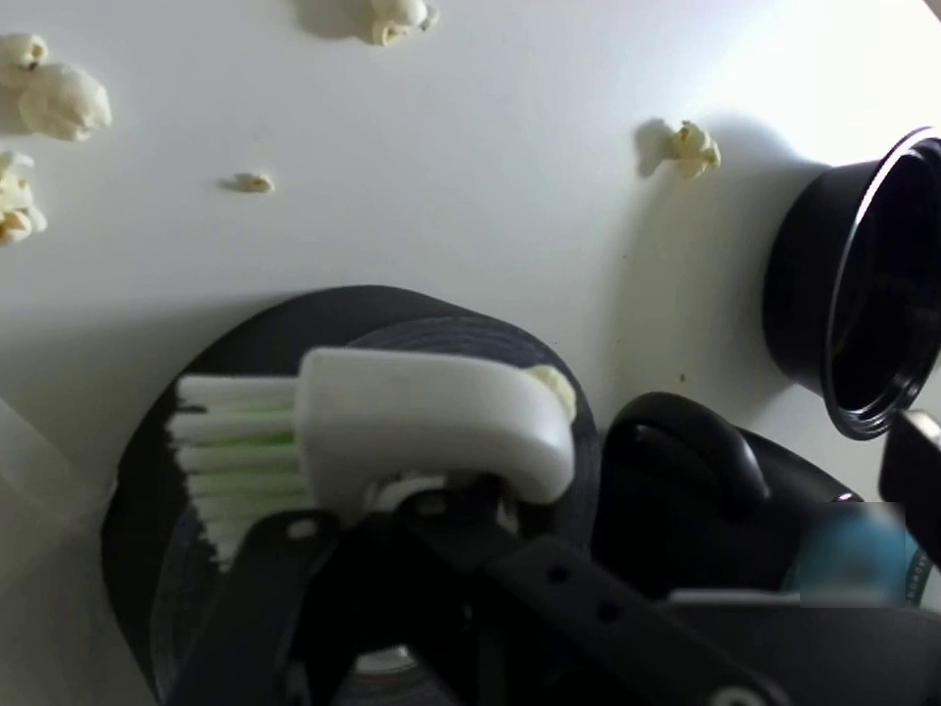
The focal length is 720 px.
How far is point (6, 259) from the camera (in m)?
0.170
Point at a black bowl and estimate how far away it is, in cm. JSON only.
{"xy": [869, 248], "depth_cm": 46.4}
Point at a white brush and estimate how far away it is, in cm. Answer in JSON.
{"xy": [247, 464], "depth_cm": 13.1}
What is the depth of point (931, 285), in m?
0.465
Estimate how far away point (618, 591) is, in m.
0.088
